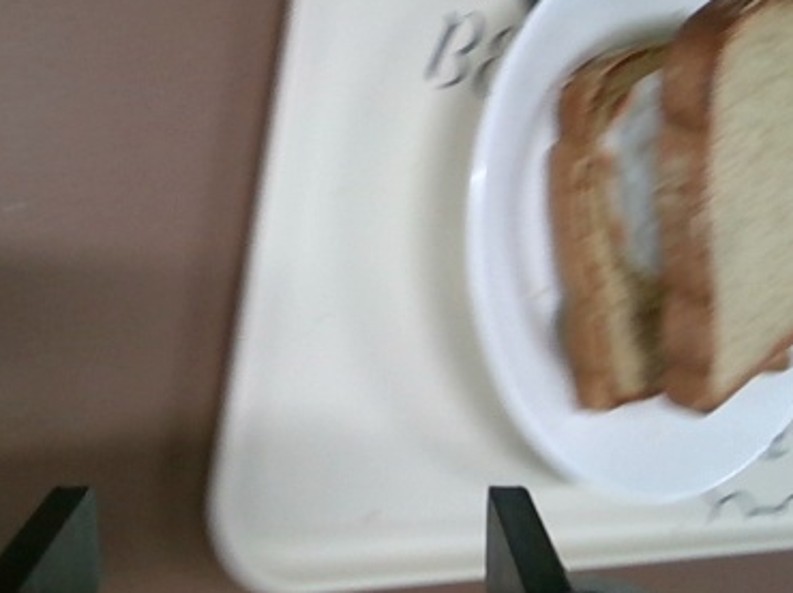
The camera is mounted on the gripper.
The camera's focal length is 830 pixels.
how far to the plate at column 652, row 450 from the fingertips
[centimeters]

24.9

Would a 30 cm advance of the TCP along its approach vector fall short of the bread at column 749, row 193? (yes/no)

No.

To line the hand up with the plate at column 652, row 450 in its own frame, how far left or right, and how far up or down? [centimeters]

14.5 to the right / 6.3 down

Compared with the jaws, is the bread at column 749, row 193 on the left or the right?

right

